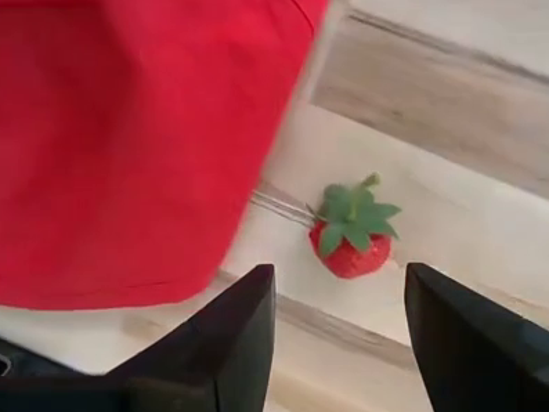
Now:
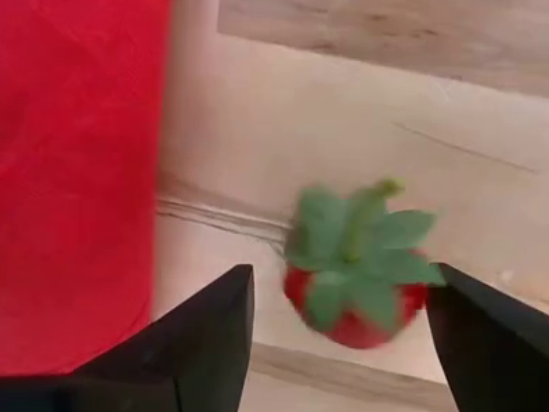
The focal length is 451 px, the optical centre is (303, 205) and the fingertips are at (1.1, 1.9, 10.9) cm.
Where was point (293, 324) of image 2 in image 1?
[308, 267]
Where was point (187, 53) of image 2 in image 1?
[289, 110]
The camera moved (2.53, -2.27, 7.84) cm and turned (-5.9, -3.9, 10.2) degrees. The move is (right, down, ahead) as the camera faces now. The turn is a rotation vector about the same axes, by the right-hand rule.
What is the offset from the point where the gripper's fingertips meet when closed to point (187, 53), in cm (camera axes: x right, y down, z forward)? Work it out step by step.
Same point in image 1: (289, 110)
Lens distortion: small
Corrected for the turn = (289, 110) rotated by (5.9, 3.9, -10.2) degrees = (298, 62)
Shift in x = 298 - 187 = 111 px
Pixels from centre = 298 - 303 = -5 px
Depth = (focal length * move right - pixels from centre * move ahead) / shift = (451 * 2.53 - (-5) * 7.84) / 111 = (1141.03 - (-39.2)) / 111 = 1180.23 / 111 = 10.6 cm
Right of the camera = (x - centre x) * depth / focal length = (187 - 303) * 10.6 / 451 = -2.7 cm
Down from the camera = (y - centre y) * depth / focal length = (53 - 205) * 10.6 / 451 = -3.6 cm
Offset = (right, down, depth) - fingertips = (-2.7, -3.6, 10.6) - (1.1, 1.9, 10.9) = (-3.8, -5.5, -0.3) cm
Between the fingers? no
